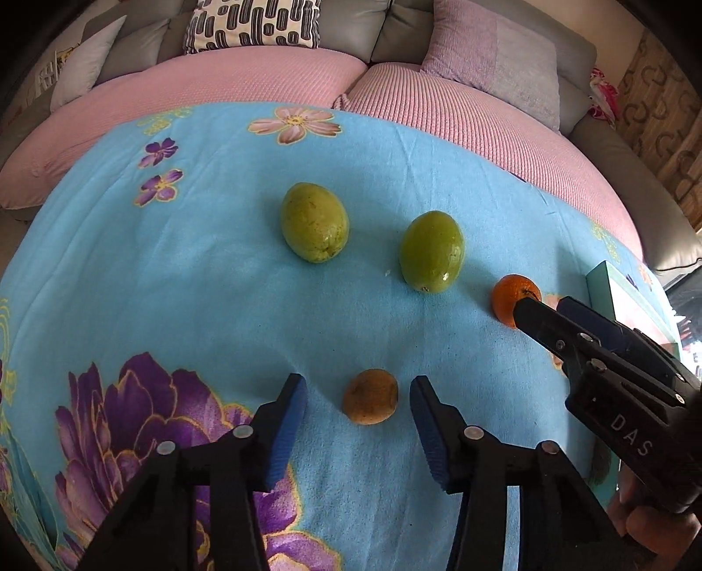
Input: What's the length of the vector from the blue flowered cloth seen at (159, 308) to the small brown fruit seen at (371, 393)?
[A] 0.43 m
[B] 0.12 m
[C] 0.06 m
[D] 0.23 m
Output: [B]
